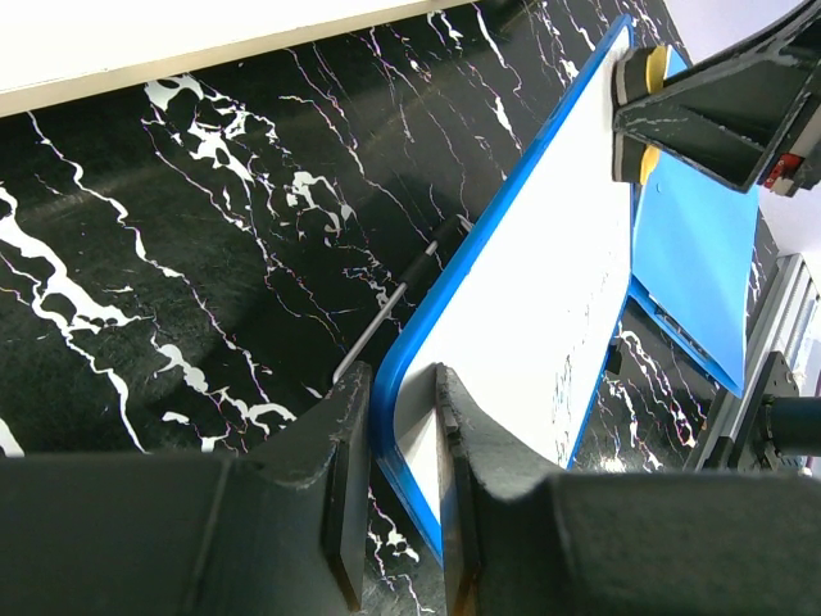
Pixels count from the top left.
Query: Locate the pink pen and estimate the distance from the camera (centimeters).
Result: I can't see the pink pen here.
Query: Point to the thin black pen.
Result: (417, 273)
